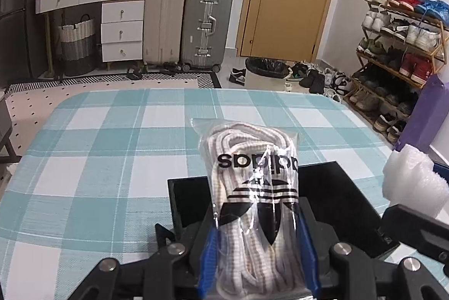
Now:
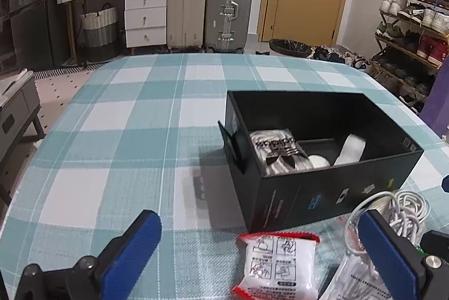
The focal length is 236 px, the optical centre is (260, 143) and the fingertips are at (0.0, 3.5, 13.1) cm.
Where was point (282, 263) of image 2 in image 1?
out of view
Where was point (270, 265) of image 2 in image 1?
out of view
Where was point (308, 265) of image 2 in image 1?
out of view
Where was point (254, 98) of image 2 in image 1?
[198, 190]
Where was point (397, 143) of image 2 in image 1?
[369, 228]
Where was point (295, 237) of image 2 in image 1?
out of view
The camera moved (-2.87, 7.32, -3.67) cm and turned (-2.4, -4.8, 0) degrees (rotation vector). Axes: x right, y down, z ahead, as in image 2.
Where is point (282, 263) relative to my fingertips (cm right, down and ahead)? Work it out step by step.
Same point in image 1: out of view, so can't triangulate
Depth ≈ 14.6 cm
Right of the camera ≈ 1.5 cm
Down from the camera ≈ 8.2 cm
From the fingertips = (right, down, depth) − fingertips = (1.5, 8.2, 14.6) − (0.0, 3.5, 13.1) = (1.5, 4.7, 1.5) cm
Between the fingers? no
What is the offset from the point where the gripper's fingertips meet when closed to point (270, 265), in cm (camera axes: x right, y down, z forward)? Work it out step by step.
Same point in image 1: out of view, so can't triangulate
Depth ≈ 14.5 cm
Right of the camera ≈ 0.7 cm
Down from the camera ≈ 8.3 cm
From the fingertips = (right, down, depth) − fingertips = (0.7, 8.3, 14.5) − (0.0, 3.5, 13.1) = (0.7, 4.8, 1.4) cm
Between the fingers? no
